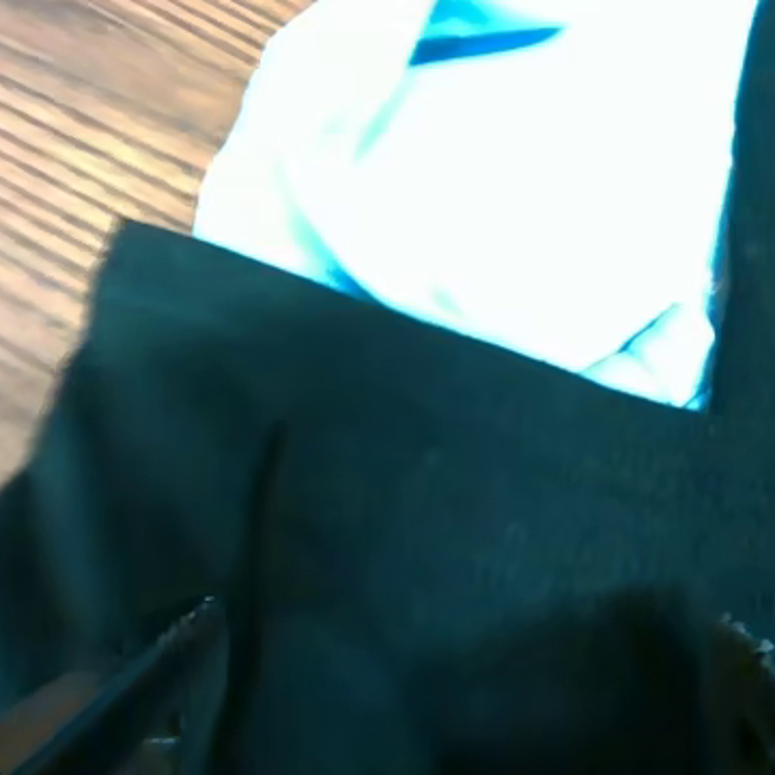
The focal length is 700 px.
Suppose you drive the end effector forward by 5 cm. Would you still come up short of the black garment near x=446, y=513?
No.
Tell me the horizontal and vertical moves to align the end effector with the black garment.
Left 0.3 cm; up 0.0 cm.
